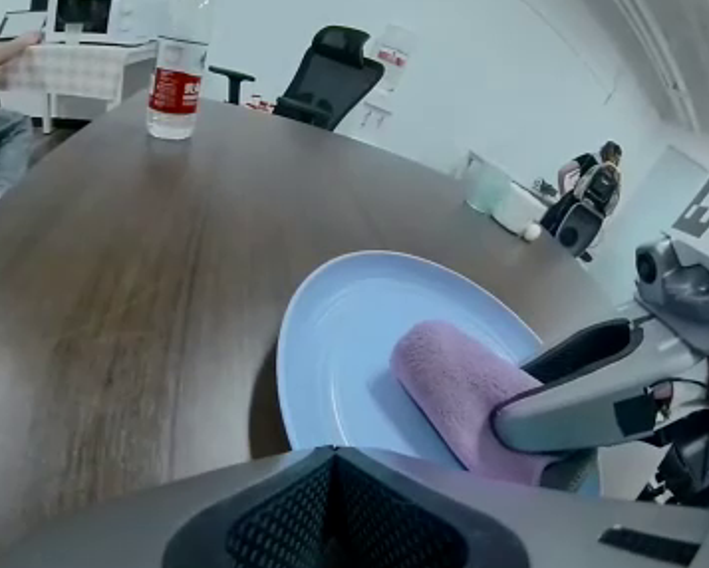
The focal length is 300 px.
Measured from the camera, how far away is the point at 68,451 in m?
0.087

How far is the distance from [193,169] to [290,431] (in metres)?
0.309

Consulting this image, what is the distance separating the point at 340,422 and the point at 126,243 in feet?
0.650

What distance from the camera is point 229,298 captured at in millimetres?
194

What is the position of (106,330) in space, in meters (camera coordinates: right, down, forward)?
(-0.140, 0.025, 0.136)

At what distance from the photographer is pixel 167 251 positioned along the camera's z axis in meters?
0.200

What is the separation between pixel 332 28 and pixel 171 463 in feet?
6.277

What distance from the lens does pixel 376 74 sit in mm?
1333

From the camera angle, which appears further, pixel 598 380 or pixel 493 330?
pixel 493 330

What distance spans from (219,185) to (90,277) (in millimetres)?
177

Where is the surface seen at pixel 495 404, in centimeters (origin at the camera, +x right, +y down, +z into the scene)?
(7.5, 6.2, 14.4)

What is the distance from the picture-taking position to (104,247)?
176 mm

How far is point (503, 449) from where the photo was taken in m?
0.135

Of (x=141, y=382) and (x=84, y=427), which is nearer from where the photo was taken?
(x=84, y=427)

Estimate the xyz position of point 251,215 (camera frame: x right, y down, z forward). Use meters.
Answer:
(-0.100, -0.068, 0.280)

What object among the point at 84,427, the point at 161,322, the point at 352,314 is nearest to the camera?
the point at 84,427

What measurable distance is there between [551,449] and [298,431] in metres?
0.122

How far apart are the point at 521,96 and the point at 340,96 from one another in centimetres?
216.8

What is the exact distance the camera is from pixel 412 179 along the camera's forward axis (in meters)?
0.623

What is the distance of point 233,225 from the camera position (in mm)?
256

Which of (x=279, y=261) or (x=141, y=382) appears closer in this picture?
(x=141, y=382)

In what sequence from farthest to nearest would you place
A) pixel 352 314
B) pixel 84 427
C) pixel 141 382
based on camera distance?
pixel 352 314
pixel 141 382
pixel 84 427

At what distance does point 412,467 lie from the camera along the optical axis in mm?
86
